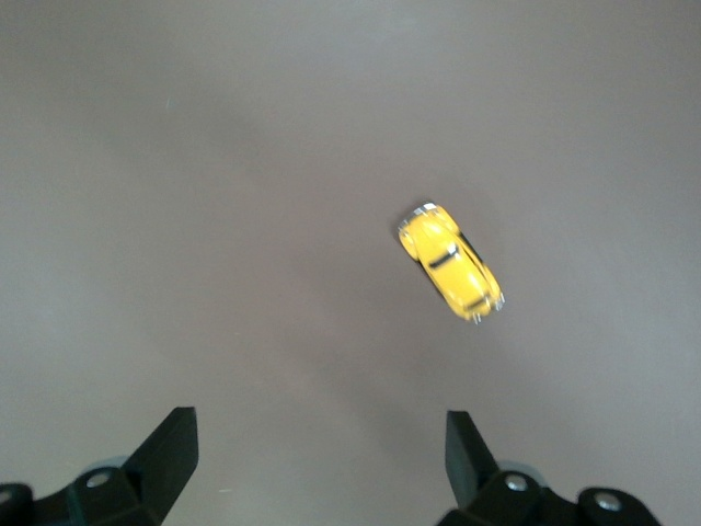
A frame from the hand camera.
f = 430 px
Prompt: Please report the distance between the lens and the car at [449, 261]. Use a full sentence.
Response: The estimated depth of the car at [449, 261] from the camera is 0.345 m.

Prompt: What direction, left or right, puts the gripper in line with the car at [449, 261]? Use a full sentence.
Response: To center on the car at [449, 261], the arm must translate right.

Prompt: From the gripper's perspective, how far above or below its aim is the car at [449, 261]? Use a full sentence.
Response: The gripper's vertical error to the car at [449, 261], expressed in its own frame, is 0.041 m up.

